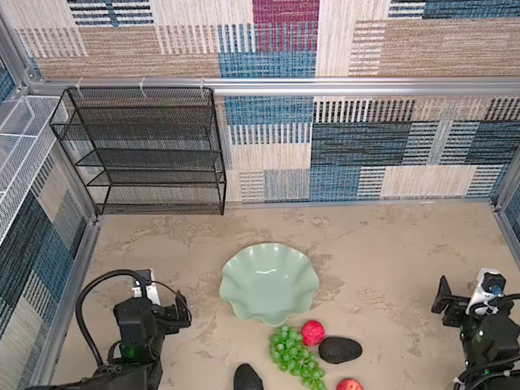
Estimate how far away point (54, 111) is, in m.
0.89
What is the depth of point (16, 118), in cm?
88.9
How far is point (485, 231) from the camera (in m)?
1.17
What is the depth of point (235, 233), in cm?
117.7
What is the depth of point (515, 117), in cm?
106.9
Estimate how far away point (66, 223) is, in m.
1.15
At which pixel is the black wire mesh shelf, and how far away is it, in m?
(136, 150), 1.126 m
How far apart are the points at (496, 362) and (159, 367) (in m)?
0.56
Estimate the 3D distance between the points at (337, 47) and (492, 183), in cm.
63.2
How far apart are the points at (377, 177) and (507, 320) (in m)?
0.60
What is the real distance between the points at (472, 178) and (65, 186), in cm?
112.6
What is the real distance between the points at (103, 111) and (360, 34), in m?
0.62
